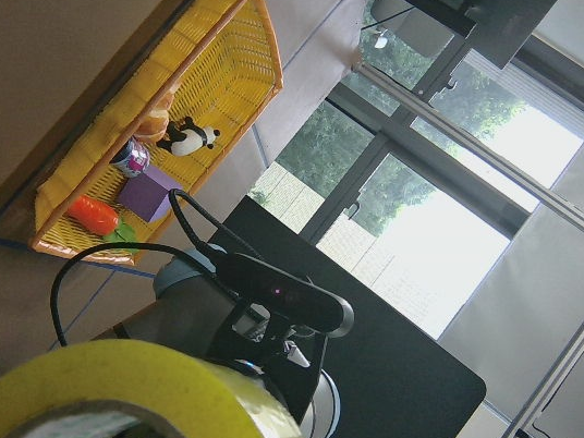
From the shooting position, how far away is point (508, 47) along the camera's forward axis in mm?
1270

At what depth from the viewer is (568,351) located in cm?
125.5

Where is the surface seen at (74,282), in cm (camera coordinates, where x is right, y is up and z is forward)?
(-36.5, -10.7, 84.8)

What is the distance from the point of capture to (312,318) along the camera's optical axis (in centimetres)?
32.5

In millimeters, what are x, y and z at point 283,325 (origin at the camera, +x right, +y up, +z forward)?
(-6, -72, 341)

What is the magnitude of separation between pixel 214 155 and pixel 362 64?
723 mm

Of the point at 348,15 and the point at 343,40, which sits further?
the point at 343,40

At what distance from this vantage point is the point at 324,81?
133.7 cm

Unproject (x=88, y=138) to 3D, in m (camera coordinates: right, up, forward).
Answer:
(-0.239, 0.094, 0.597)

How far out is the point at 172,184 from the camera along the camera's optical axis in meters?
0.78

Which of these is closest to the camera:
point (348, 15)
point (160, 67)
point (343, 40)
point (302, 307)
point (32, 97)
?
point (302, 307)

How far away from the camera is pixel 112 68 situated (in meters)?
0.58

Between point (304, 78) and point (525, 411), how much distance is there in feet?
3.17

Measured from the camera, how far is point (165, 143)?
2.477 feet

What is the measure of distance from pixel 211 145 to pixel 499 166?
872 millimetres

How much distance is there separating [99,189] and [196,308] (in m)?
0.34

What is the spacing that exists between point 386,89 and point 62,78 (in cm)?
102.4

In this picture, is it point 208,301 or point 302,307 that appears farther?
point 208,301

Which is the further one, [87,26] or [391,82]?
[391,82]

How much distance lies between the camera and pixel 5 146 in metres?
0.52

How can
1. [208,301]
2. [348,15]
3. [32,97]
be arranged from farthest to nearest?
[348,15], [32,97], [208,301]

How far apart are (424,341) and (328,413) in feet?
6.43

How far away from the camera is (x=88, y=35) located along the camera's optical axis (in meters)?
0.52
